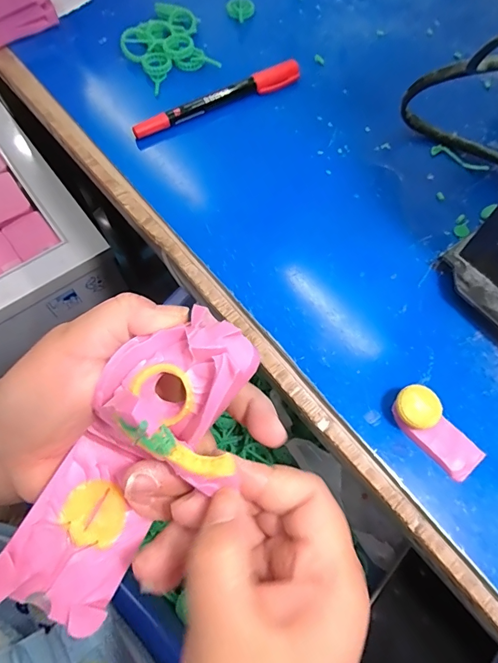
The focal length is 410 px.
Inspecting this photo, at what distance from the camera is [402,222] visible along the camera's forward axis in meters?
0.26

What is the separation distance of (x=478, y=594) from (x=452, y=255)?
168 mm

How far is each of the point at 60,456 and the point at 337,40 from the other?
38.1cm

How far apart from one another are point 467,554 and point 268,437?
106 millimetres

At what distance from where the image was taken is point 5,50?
33.1 centimetres

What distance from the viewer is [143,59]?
0.32 metres

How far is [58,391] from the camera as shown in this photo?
0.16m

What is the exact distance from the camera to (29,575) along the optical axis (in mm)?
162

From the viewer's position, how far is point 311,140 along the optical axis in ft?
0.96

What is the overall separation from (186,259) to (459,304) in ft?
0.54

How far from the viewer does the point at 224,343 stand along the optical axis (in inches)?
6.33

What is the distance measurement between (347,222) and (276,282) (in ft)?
0.21

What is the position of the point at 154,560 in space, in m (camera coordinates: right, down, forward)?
(-0.035, 0.085, 0.158)

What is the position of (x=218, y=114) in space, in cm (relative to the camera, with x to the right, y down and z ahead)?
(-2.3, -16.3, 30.2)

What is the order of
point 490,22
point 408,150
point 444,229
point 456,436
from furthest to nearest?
point 490,22
point 408,150
point 444,229
point 456,436

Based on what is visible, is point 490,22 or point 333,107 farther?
point 490,22

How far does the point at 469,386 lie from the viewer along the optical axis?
219mm

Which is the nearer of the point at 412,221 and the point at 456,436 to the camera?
the point at 456,436

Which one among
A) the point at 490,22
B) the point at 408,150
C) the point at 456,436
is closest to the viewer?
the point at 456,436

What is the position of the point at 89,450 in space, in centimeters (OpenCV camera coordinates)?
(-6.9, 5.2, 18.3)

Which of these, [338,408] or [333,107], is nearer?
[338,408]

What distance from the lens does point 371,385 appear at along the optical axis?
0.22 metres

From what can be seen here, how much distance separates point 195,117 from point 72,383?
22.6 cm
